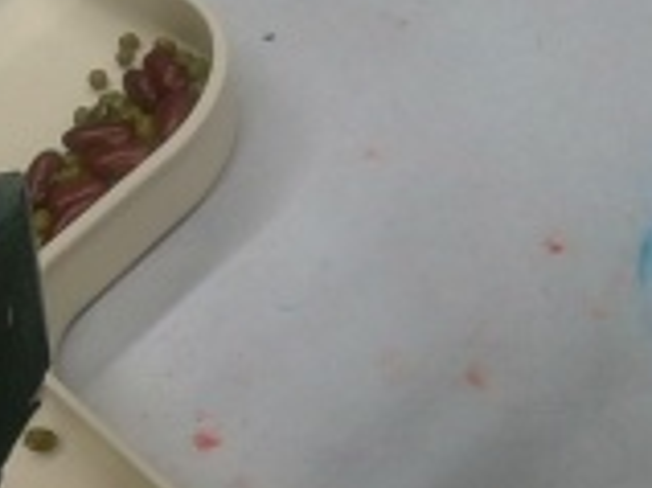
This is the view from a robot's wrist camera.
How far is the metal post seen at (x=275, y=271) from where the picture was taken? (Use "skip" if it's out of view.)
skip
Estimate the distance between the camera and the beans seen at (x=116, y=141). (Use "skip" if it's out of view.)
In this image, the depth of the beans seen at (x=116, y=141) is roughly 0.184 m.
